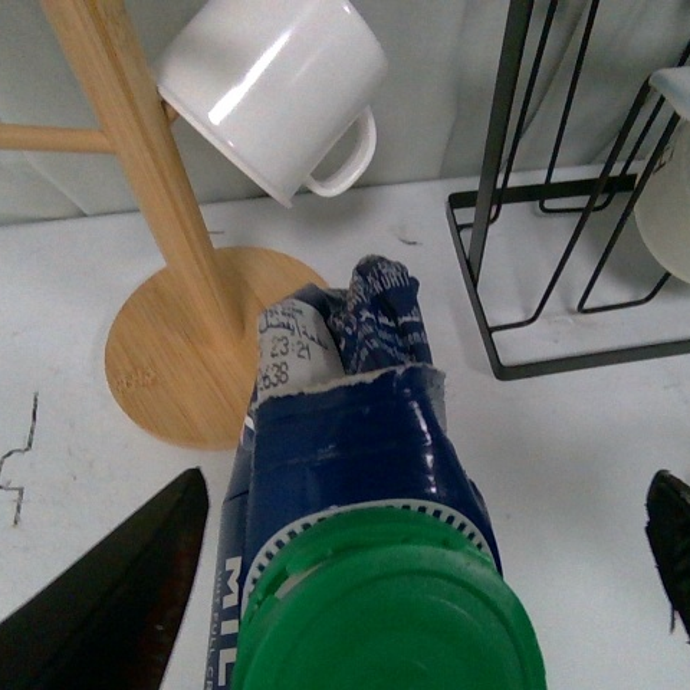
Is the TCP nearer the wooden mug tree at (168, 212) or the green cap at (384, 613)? the green cap
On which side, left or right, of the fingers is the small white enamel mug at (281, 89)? Should be left.
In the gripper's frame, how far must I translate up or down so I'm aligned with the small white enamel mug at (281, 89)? You'd move 2.0in up.
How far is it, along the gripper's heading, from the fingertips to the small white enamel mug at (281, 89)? 5.3in ahead.
